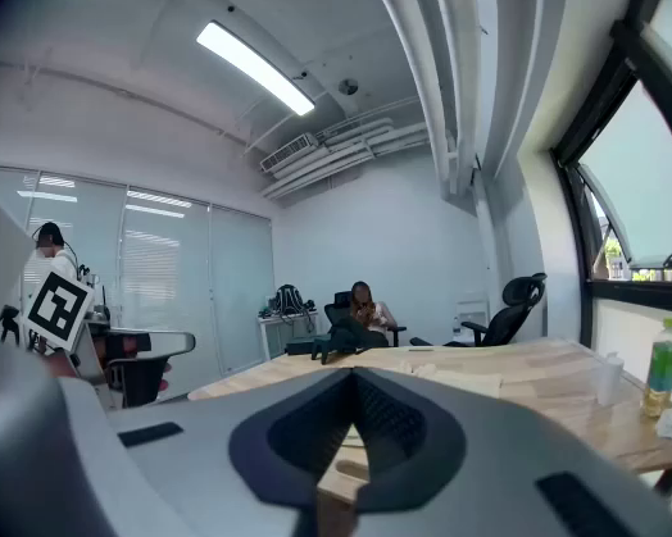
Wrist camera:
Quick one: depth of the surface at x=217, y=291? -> Estimated at 233.7 cm.
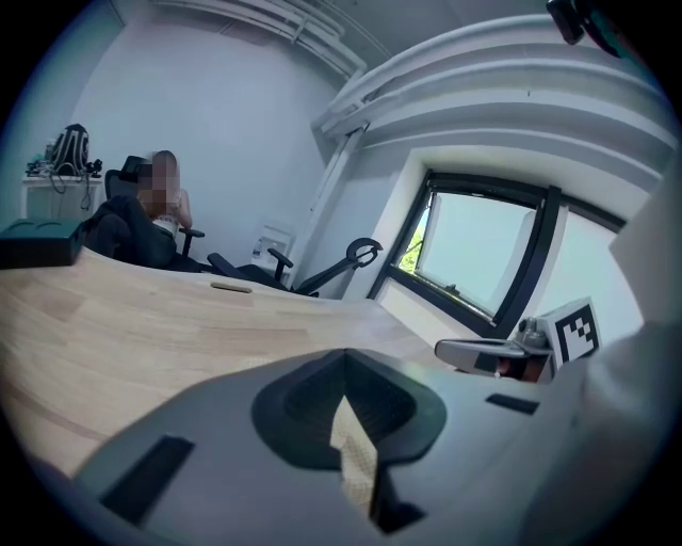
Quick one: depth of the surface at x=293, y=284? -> Estimated at 171.3 cm.
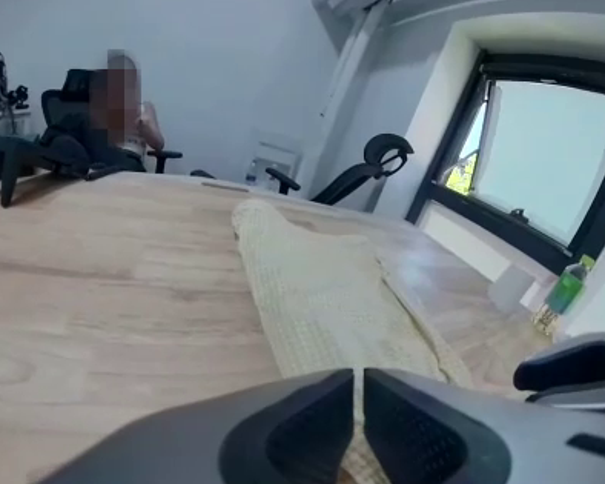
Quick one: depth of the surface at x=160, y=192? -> Estimated at 44.3 cm.
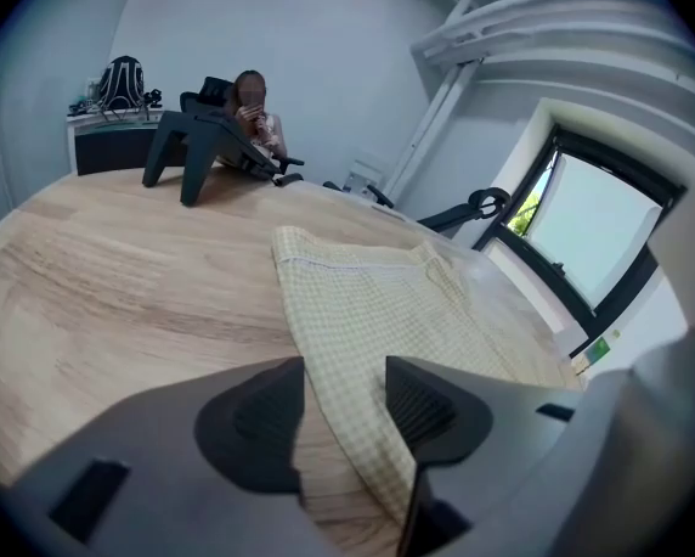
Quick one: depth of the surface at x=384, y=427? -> Estimated at 9.8 cm.
